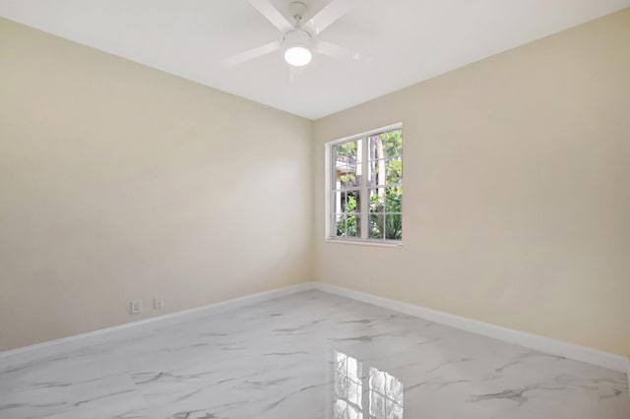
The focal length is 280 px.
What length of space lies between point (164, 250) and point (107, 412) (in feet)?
5.22

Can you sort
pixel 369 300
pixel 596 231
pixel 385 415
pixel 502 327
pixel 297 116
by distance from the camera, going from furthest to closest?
pixel 297 116 > pixel 369 300 > pixel 502 327 > pixel 596 231 > pixel 385 415

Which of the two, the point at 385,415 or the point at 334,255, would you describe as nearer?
the point at 385,415

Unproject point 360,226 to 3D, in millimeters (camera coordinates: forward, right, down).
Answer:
(4043, 655, 247)

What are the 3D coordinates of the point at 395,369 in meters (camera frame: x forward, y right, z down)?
(2.14, 0.61, 1.21)

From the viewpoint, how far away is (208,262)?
334 cm

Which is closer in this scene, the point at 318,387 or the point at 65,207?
the point at 318,387

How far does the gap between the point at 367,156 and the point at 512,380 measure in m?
2.86

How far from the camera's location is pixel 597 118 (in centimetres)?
220

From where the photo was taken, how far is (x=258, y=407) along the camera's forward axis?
1.71m

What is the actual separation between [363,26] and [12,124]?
2.93 meters

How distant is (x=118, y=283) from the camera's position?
2.71 metres

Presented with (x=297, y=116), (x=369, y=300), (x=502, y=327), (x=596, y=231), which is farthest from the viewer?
(x=297, y=116)

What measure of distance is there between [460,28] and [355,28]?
0.85 metres

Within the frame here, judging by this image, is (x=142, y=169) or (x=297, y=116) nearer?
(x=142, y=169)

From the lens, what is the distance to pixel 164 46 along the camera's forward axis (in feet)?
8.49

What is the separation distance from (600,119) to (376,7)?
1.93 m

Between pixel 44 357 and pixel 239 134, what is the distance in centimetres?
286

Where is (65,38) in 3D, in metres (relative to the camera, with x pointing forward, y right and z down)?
(2.48, -2.19, -1.50)

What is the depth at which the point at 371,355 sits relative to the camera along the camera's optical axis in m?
2.36

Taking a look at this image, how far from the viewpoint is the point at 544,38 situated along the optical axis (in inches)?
95.7

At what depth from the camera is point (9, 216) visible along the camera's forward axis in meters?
2.23

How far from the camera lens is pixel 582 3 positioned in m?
2.04
